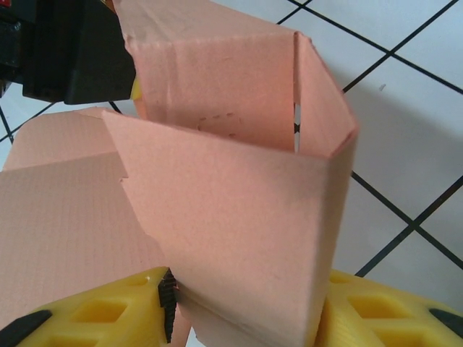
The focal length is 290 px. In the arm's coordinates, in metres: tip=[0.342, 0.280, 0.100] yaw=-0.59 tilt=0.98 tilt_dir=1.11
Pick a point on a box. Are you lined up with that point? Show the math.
Box: pixel (231, 195)
Spot straight below the gripper: (237, 281)
Offset right in the picture ≈ 0.008 m, after correcting for the viewing angle (in raw pixels, the point is left of the landing spot)
Offset up in the picture ≈ 0.009 m
Picture right, in the arm's axes = (cos(yaw), sin(yaw)) = (cos(-0.59), sin(-0.59)) = (0.831, -0.556)
Picture up, in the arm's axes = (-sin(yaw), cos(yaw)) = (0.556, 0.831)
Move = offset right · picture right + offset up · picture up = 0.008 · (0.831, -0.556) + 0.009 · (0.556, 0.831) = (0.012, 0.003) m
Goal = tip + move = (0.342, 0.280) + (0.012, 0.003) = (0.354, 0.283) m
Length of the move = √(0.012² + 0.003²) = 0.012 m
Lined up (within 0.02 m)? 0.012 < 0.02, so yes
